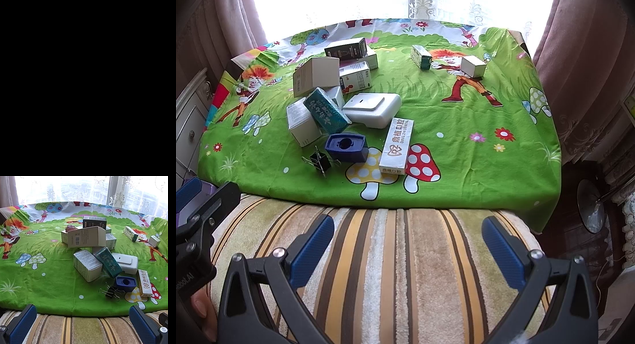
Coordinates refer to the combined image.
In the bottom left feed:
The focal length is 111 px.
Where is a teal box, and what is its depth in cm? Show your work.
Position in the image: (109, 263)
Edge pixels: (100, 250), (117, 275)
Apparent span = √((117 − 100)² + (275 − 250)²) = 30 px
Real span ≈ 7.1 cm
Depth = focal length × real span / apparent span = 111 × 7.1 / 30 = 26.3 cm
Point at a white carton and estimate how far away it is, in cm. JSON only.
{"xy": [87, 267], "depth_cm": 24.1}
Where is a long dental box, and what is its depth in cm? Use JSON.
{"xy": [145, 283], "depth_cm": 24.8}
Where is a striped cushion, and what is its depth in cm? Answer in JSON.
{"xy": [84, 342], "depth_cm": 13.1}
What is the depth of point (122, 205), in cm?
59.8
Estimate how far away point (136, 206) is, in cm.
60.2
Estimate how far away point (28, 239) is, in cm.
38.8
